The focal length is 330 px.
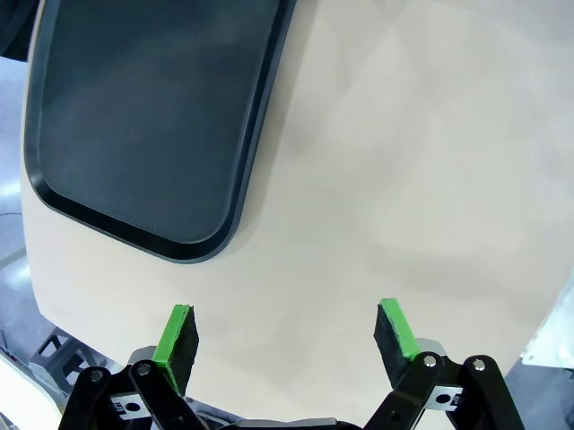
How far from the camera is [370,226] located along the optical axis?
9.47 inches

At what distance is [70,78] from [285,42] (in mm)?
213

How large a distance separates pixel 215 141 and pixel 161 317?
19.3 centimetres

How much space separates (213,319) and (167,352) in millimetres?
207

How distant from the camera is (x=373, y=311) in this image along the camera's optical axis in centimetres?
26.3

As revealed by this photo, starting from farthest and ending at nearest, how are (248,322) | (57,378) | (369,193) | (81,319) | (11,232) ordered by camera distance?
(11,232) → (57,378) → (81,319) → (248,322) → (369,193)

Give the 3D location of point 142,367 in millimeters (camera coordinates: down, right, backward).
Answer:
(47, -46, -90)

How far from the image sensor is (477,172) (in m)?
0.21

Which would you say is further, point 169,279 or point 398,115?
point 169,279

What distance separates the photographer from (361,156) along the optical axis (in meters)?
0.23

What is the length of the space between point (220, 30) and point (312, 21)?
69 millimetres

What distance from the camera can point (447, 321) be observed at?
9.98 inches

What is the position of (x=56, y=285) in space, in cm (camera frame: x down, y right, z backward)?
(8.4, -29.8, -34.1)

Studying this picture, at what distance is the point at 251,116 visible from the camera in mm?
229

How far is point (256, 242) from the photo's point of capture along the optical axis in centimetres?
26.3

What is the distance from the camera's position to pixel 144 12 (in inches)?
8.48

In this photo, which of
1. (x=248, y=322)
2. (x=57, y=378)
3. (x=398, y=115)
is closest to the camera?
(x=398, y=115)

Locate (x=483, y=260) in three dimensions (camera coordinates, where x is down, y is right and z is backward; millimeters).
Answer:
(33, 161, -231)

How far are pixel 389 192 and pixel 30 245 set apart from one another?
424 mm

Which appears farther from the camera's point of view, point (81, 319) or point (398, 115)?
point (81, 319)

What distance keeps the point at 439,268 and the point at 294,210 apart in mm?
126

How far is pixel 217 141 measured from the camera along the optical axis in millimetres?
240

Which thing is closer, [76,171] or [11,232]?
[76,171]
